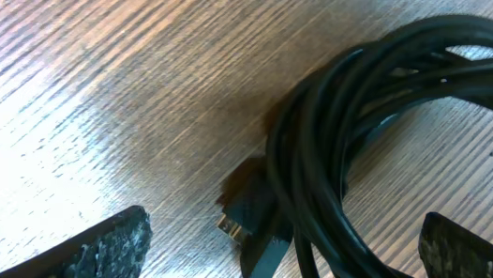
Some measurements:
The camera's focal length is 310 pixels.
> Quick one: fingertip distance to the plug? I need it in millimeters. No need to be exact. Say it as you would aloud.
thirty millimetres
